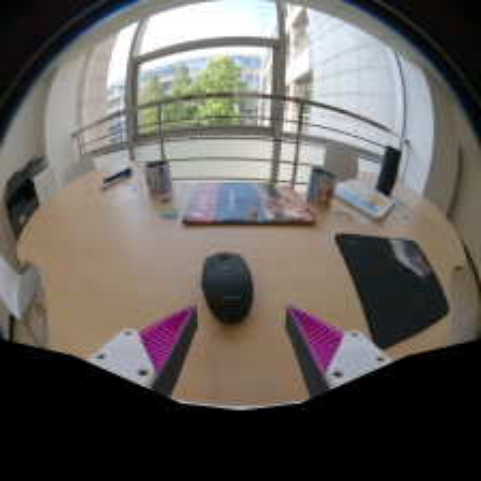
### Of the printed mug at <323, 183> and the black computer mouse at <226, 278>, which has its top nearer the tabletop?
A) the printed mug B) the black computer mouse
B) the black computer mouse

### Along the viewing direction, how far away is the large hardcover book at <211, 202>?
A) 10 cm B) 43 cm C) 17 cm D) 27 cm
B) 43 cm

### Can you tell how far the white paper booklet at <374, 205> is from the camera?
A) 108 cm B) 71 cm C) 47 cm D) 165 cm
C) 47 cm

